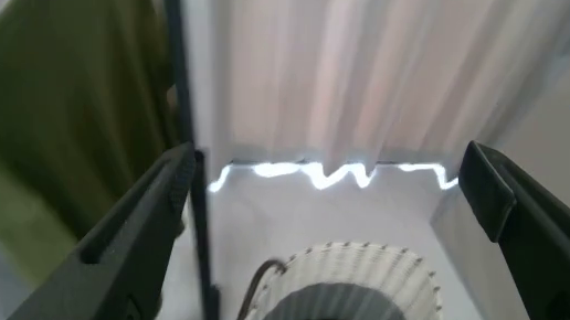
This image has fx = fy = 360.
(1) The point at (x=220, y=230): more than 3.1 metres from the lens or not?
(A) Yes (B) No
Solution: (B)
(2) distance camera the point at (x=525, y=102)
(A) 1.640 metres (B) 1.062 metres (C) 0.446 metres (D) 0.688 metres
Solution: (B)
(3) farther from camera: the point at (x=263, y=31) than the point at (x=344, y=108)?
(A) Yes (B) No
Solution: (B)
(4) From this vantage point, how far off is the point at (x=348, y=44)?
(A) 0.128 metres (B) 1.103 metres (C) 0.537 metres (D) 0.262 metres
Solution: (B)
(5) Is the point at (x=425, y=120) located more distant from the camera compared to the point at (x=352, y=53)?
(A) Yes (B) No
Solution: (A)
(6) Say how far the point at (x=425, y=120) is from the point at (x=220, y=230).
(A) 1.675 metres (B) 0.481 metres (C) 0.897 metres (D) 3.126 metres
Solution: (C)
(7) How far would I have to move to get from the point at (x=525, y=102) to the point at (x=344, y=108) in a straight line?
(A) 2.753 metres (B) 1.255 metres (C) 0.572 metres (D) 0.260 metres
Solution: (C)
